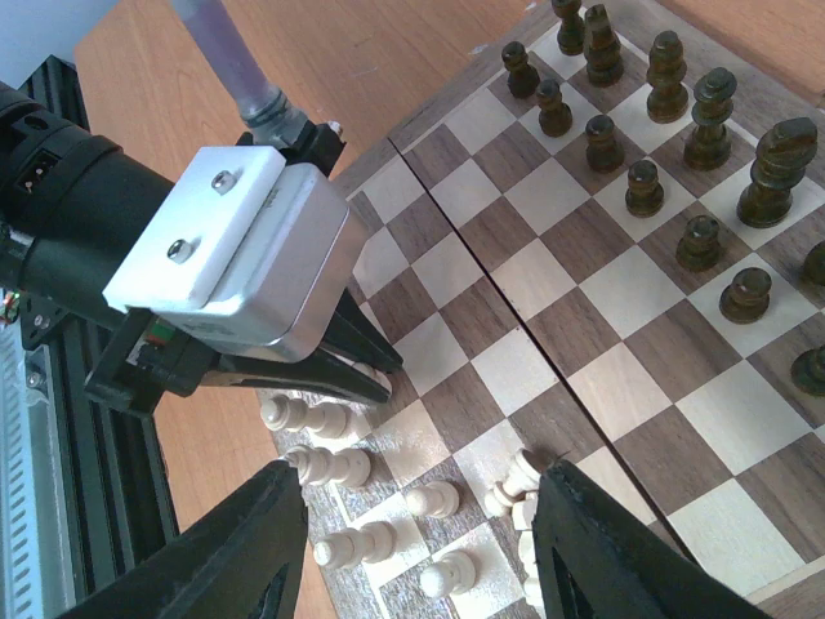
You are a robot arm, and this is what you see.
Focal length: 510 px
The arm brings its fingertips to the toppled pawn at (745, 299) by translating the gripper 11 centimetres right, 0 centimetres up and 9 centimetres forward.
The horizontal offset in the image from the tool tip to the board at (539, 310) is 5 centimetres right.
The approach-axis offset between the TCP and the board at (539, 310) is 13 centimetres.
